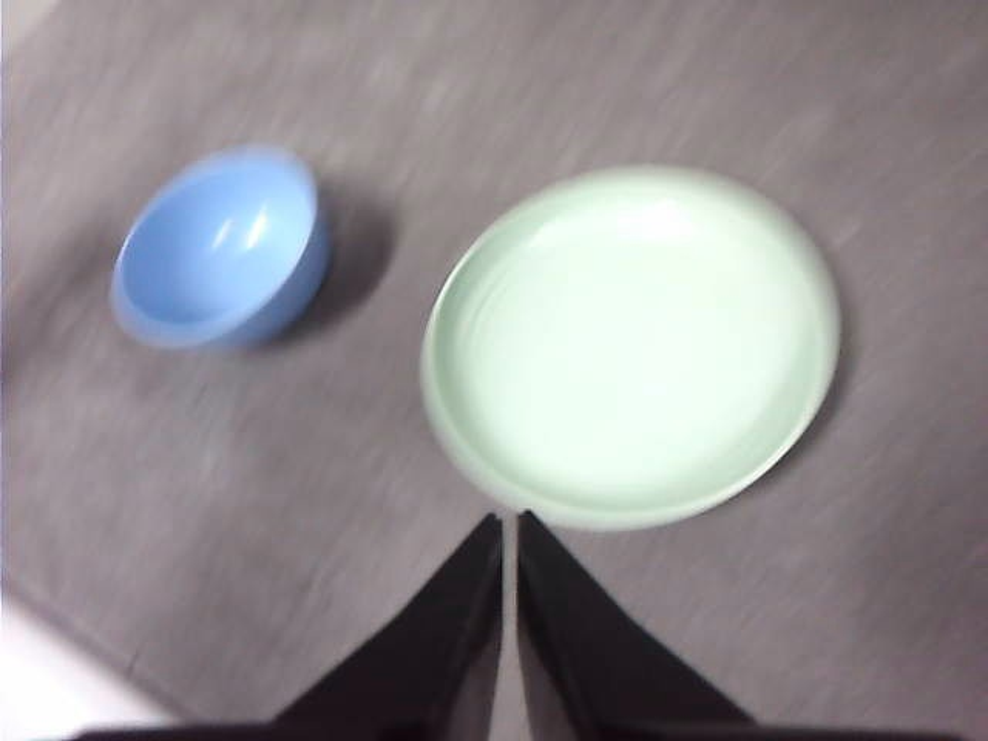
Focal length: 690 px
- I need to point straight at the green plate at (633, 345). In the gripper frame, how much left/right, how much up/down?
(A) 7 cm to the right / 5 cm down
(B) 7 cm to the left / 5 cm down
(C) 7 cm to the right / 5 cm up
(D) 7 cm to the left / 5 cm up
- (A) 7 cm to the right / 5 cm down
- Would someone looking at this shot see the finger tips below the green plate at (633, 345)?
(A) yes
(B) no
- (A) yes
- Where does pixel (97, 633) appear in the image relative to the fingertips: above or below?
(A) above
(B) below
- (B) below
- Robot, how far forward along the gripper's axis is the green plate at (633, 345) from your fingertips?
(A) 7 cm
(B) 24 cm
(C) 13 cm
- (B) 24 cm
